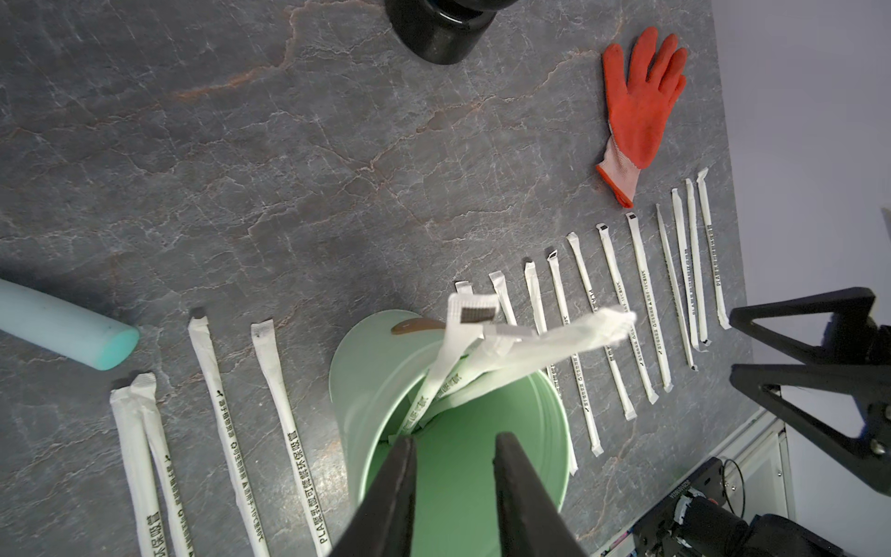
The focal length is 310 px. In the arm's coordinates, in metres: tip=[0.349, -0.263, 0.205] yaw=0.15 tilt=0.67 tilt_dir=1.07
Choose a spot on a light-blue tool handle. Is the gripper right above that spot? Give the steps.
Light-blue tool handle: at (94, 339)
Where the gripper would land: (354, 348)
Error right in the image: about -0.146 m
Error up in the image: about 0.020 m
Image right, in the arm's axes = (cos(yaw), sin(yaw)) = (cos(0.15), sin(0.15)) = (0.989, 0.149)
Image up, in the arm's axes = (-sin(yaw), cos(yaw)) = (-0.149, 0.989)
Move = error right * image right + error up * image up = -0.146 * (0.989, 0.149) + 0.020 * (-0.149, 0.989) = (-0.147, -0.002) m
Target = tip + move = (0.349, -0.263) + (-0.147, -0.002) = (0.202, -0.265) m
Length of the move = sqrt((-0.147)^2 + (-0.002)^2) = 0.147 m
Lined up (within 0.02 m)? 0.147 >= 0.02, so no
